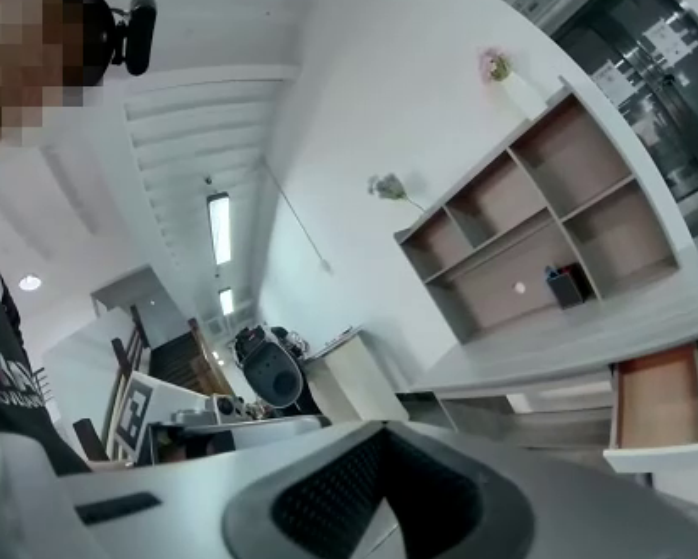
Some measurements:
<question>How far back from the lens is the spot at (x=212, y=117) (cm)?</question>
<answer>168.1 cm</answer>
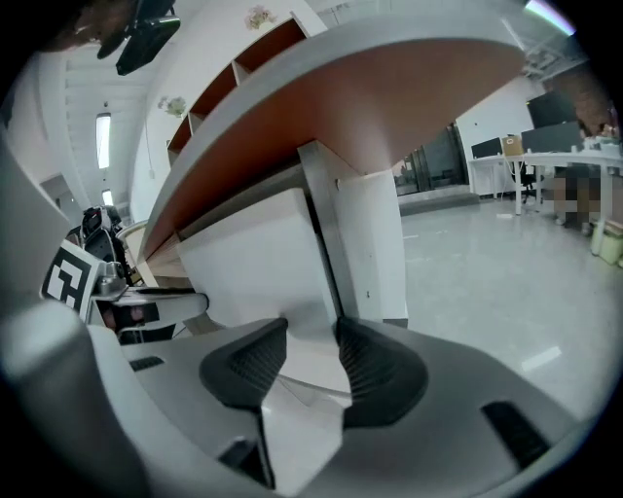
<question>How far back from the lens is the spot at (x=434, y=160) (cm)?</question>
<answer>215.6 cm</answer>
